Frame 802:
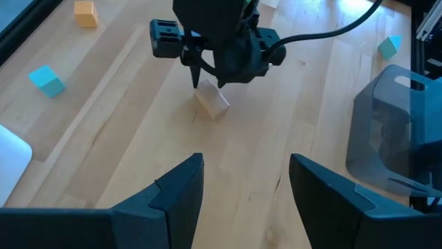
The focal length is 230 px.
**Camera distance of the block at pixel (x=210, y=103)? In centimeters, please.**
38.5

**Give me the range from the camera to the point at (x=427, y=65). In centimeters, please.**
53.0

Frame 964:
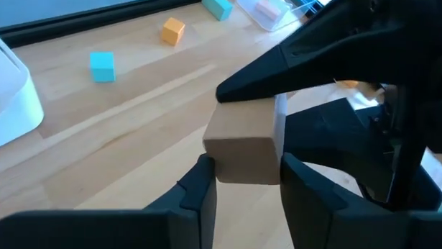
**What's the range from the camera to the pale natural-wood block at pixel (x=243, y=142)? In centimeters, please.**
9.8

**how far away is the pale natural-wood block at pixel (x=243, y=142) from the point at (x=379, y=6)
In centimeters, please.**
7.6

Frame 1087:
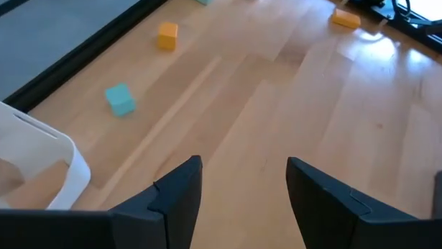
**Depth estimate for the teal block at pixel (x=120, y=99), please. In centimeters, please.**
32.0

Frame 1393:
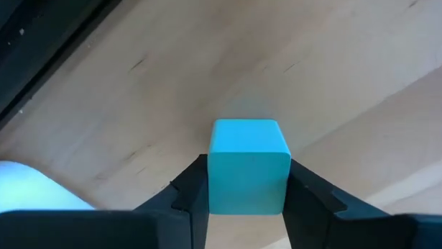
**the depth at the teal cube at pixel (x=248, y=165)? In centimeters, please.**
8.5

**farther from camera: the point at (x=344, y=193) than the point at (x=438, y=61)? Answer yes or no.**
No.

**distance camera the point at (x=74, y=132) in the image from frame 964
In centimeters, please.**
30.2

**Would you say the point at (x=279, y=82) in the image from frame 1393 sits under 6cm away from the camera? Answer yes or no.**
No.

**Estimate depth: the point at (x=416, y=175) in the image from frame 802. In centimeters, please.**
40.1

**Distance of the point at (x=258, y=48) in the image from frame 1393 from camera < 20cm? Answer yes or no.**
Yes.

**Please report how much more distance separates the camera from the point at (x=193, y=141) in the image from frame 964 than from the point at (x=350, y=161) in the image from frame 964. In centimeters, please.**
22.8

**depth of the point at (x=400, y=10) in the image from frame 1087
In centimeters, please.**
56.9

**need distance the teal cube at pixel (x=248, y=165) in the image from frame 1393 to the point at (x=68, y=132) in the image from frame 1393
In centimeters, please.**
9.7

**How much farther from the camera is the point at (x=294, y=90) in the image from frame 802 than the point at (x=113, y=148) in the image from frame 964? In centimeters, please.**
13.3

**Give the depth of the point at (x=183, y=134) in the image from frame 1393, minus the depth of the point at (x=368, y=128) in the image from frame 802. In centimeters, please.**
-25.2

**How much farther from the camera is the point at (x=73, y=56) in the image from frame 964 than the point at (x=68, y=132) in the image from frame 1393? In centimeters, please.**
23.1

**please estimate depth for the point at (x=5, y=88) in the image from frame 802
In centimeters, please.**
36.1

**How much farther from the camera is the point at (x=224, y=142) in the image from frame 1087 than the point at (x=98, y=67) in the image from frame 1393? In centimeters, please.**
24.7

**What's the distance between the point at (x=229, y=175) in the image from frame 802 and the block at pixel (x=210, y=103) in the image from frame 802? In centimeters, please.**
12.0

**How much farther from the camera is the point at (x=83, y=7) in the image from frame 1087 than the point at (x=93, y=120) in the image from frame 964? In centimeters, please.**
120.3

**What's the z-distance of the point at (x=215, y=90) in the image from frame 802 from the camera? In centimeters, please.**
39.4

